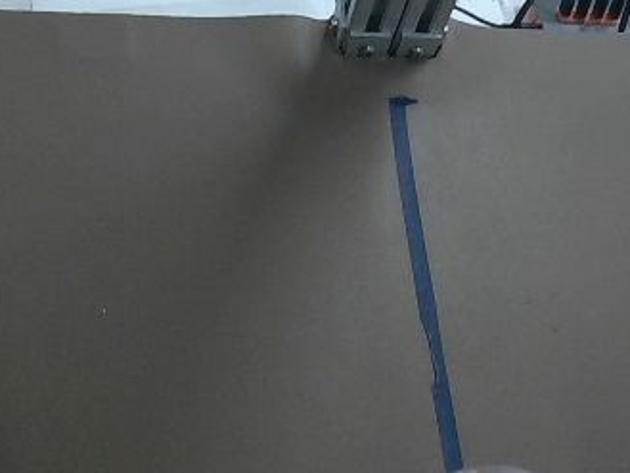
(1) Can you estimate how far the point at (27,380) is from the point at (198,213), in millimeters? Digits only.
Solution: 119
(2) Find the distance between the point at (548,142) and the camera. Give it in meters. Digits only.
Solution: 0.558
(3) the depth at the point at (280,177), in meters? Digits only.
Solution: 0.518
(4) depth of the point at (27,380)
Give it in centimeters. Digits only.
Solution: 45.3
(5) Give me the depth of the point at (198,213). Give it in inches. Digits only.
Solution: 19.7
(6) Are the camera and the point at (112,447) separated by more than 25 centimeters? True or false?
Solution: true
